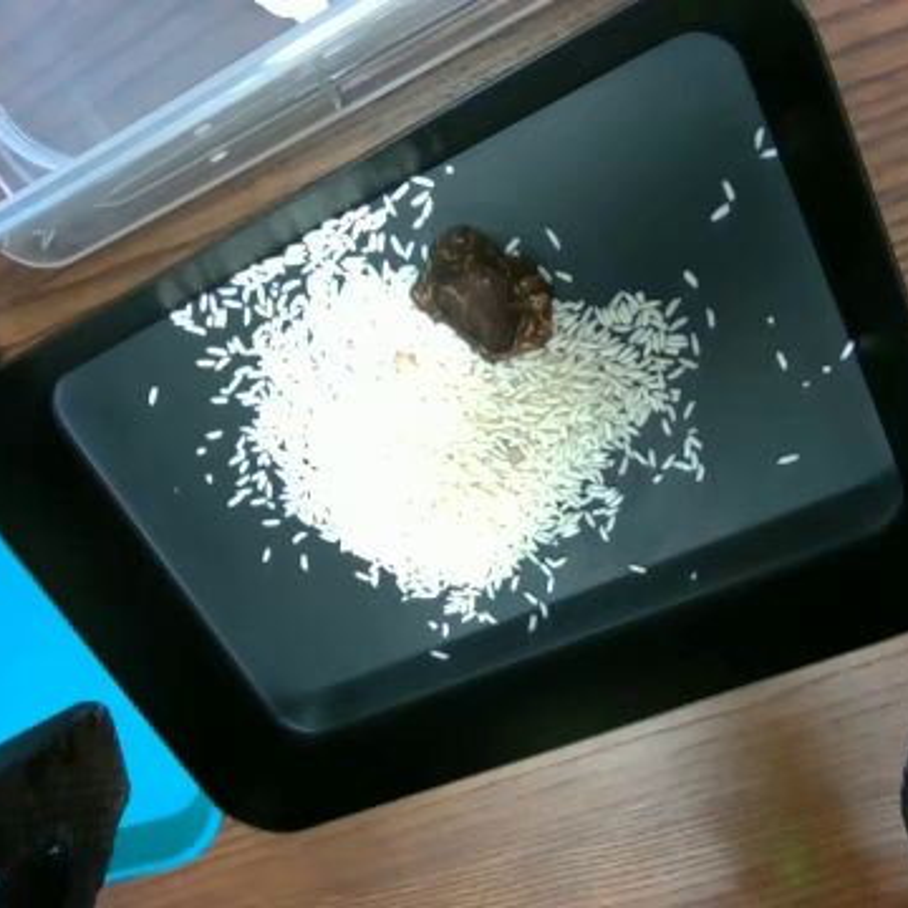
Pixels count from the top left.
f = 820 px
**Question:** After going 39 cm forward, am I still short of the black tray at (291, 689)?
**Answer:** no

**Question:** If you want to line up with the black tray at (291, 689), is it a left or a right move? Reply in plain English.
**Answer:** Going by the photo, left.

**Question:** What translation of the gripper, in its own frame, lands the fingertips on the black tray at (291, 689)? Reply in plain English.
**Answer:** Go 8.7 cm left, 14.8 cm down and 18.1 cm forward.

